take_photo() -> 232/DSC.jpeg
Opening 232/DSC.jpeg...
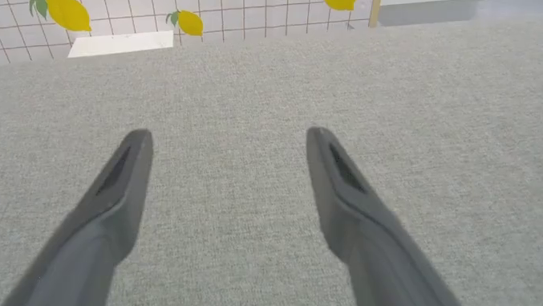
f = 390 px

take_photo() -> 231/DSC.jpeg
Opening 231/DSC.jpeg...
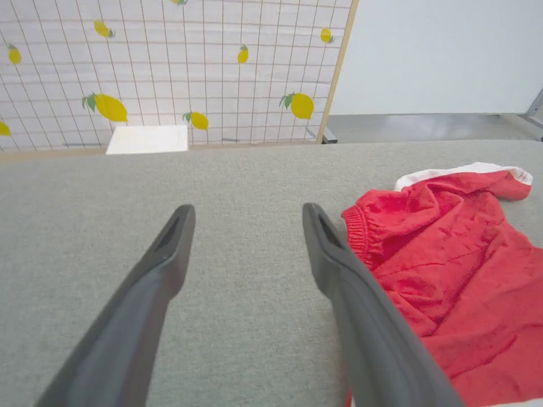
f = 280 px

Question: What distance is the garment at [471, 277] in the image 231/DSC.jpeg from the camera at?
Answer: Maybe 26.8 cm.

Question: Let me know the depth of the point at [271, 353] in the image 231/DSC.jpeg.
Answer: Maybe 20.1 cm.

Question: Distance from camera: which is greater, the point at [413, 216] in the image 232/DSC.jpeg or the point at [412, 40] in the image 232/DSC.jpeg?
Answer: The point at [412, 40] in the image 232/DSC.jpeg, by depth.

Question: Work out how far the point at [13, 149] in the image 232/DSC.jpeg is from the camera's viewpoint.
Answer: Close to 23.4 cm.

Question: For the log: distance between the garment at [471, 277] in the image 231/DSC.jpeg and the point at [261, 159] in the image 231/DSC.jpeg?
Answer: Looks like 26.2 cm.

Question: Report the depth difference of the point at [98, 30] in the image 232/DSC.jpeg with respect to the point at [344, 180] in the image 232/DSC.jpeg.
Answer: It's 70.0 cm farther away.

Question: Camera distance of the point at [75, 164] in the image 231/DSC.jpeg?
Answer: That's 33.3 cm.

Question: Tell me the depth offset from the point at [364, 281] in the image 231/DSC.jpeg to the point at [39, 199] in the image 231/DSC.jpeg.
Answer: Around 20.3 cm deeper.

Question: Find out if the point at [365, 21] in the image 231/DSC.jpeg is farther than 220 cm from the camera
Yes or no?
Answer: no

